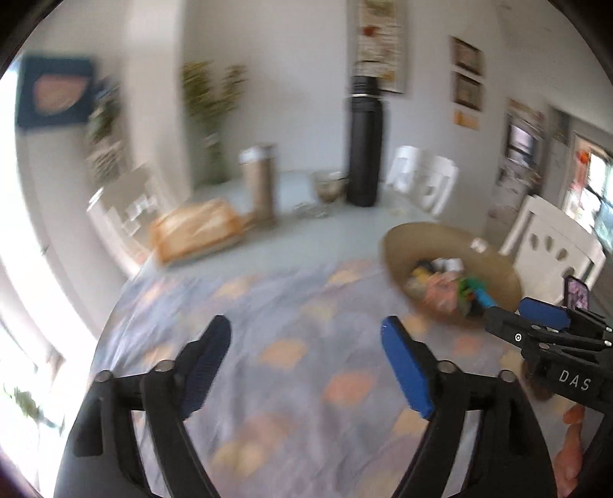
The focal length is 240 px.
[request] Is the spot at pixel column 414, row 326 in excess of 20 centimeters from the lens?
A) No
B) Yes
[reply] B
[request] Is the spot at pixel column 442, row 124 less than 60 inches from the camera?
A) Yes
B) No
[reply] A
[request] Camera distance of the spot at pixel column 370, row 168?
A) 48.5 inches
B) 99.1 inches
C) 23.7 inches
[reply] C
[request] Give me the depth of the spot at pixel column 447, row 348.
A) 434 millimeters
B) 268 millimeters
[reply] B
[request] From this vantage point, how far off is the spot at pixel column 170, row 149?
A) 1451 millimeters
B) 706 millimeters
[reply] B
